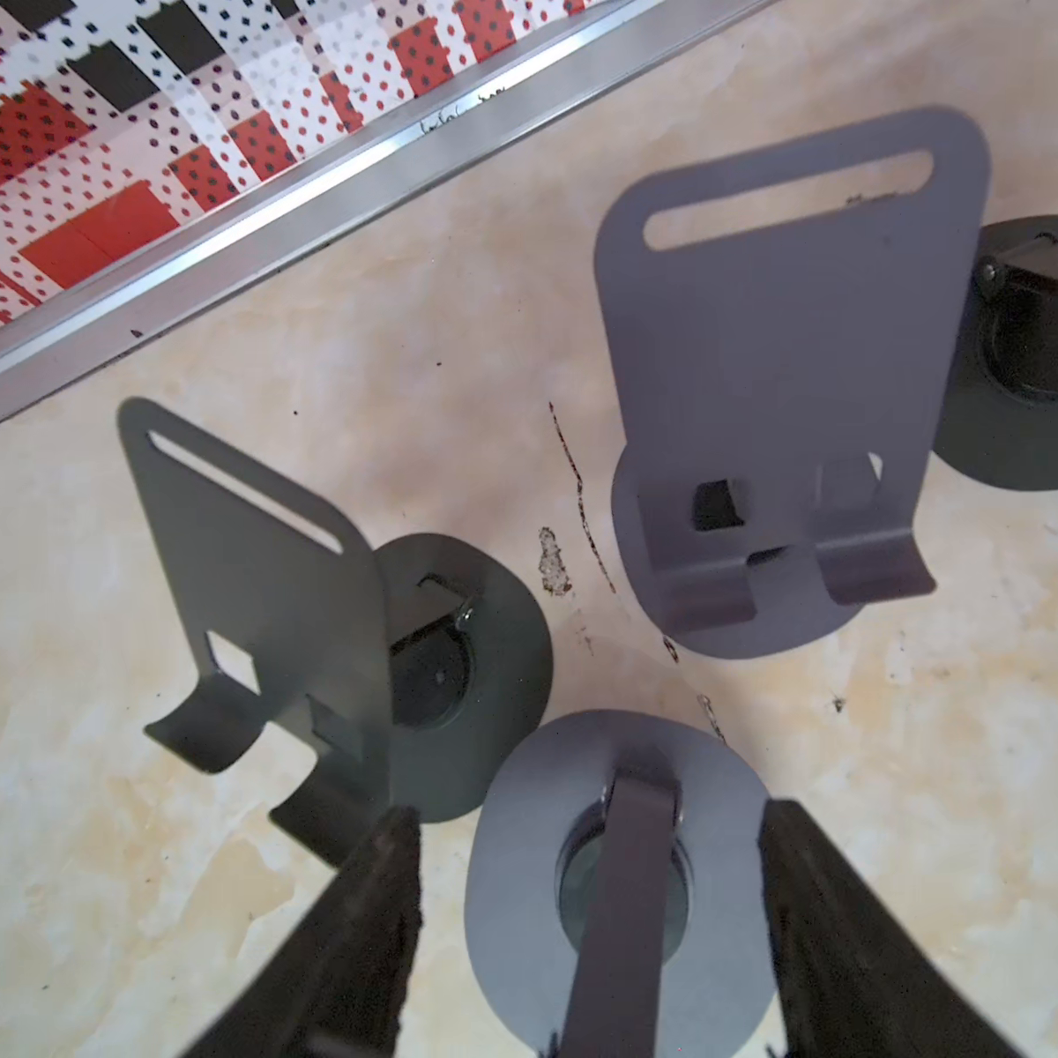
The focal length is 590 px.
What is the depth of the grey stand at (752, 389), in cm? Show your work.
True size ≈ 5.9 cm
Opposite edges: (619, 399), (946, 375)
Size in pixels = √((946 - 619)² + (399 - 375)²) = 328 px
Distance = focal length × true size / size in pixels = 590 × 5.9 / 328 = 10.6 cm
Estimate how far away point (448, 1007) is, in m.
0.179
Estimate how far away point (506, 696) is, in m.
0.191
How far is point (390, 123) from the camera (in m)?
0.262
